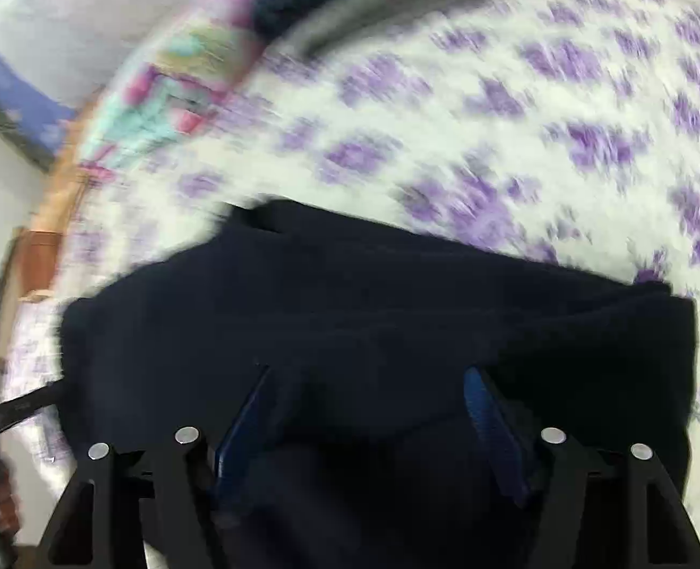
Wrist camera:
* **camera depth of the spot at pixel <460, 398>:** 124 mm.
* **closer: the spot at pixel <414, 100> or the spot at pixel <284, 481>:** The spot at pixel <284, 481>.
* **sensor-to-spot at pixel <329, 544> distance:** 109 mm.
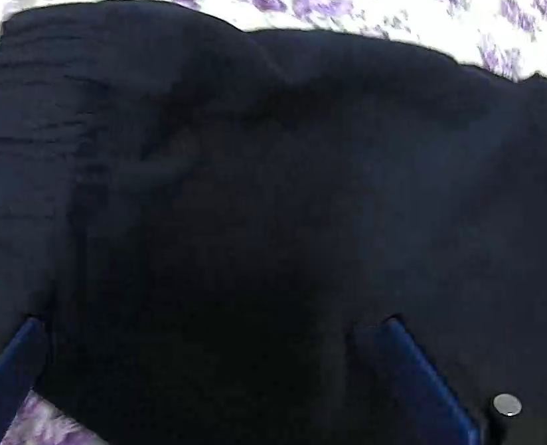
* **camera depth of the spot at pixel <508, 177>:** 174 mm.
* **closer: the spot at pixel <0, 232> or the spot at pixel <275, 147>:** The spot at pixel <0, 232>.
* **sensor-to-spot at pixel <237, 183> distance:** 137 mm.
